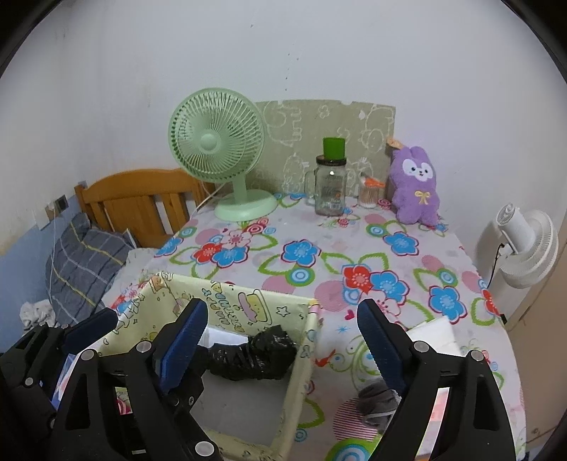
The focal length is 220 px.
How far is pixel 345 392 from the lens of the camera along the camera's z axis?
0.645 feet

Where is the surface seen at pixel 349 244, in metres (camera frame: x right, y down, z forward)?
(0.137, 0.002, 0.426)

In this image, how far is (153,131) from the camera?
0.61 metres

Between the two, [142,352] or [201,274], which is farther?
[201,274]

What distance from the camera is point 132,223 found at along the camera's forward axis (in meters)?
0.84

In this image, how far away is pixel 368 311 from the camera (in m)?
0.10

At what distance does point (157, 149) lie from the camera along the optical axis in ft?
2.12

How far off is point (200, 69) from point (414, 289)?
0.78 m

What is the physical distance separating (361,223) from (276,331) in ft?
1.21

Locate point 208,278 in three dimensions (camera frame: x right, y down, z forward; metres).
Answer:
(-0.129, 0.064, 0.369)

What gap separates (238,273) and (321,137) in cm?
42.9

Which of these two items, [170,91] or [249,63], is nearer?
[249,63]

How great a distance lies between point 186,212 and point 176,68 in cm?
53.4

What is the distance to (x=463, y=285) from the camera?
0.29 m

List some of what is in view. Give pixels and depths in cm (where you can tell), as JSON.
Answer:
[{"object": "purple plush rabbit", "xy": [416, 187], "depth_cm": 44.6}, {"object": "grey rolled sock", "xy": [379, 404], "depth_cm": 15.1}, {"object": "white fan", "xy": [524, 244]}, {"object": "folded white cloth", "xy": [436, 333], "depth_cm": 18.2}]

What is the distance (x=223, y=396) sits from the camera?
0.636 feet

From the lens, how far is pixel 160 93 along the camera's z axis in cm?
52.3

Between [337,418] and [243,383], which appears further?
[243,383]
